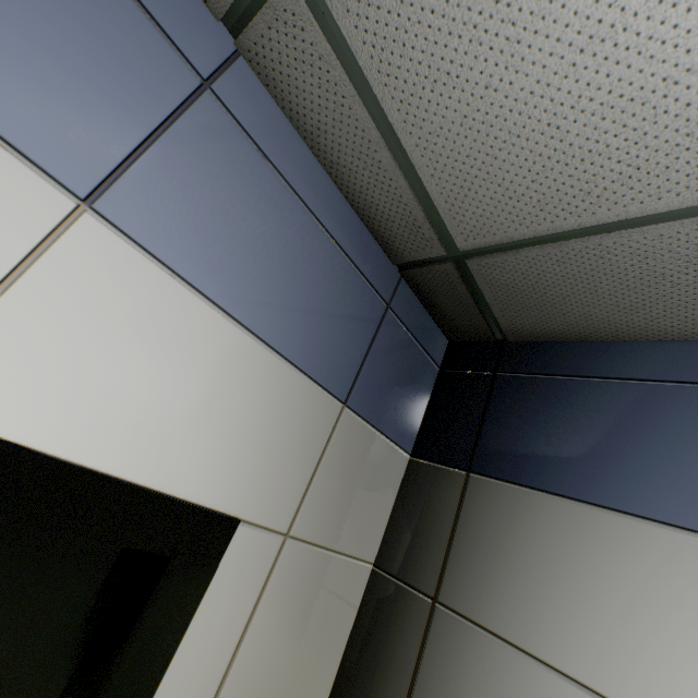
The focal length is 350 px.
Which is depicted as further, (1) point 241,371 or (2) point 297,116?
(2) point 297,116

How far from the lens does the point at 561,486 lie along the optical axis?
50.5 inches

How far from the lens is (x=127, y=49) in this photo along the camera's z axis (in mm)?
844

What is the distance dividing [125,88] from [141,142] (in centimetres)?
12

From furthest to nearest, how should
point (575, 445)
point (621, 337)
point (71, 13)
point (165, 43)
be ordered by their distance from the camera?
point (621, 337) → point (575, 445) → point (165, 43) → point (71, 13)

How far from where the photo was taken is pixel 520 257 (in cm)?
129

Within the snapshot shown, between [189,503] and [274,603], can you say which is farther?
[274,603]

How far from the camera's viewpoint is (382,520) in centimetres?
157

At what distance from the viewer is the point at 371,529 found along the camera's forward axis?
152cm

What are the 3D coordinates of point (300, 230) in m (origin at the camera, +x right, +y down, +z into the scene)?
(-0.17, -0.42, 1.22)

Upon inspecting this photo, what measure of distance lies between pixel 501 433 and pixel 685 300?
2.58ft

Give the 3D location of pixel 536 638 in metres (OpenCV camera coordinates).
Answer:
(0.59, 0.91, 1.10)

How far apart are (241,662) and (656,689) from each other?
1.15 m

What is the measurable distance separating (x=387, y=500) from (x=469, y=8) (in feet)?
5.47

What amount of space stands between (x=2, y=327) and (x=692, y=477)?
1865mm

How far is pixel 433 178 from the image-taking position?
3.78 ft

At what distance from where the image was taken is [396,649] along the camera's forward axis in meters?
1.30

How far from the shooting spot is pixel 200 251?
0.98 m

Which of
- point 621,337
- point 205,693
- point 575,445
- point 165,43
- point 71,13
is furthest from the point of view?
point 621,337

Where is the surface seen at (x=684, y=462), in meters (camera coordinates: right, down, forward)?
(1.08, 0.37, 1.12)

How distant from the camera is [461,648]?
1.19 metres

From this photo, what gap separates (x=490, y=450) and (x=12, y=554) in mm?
1549

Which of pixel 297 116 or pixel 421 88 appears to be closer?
pixel 421 88
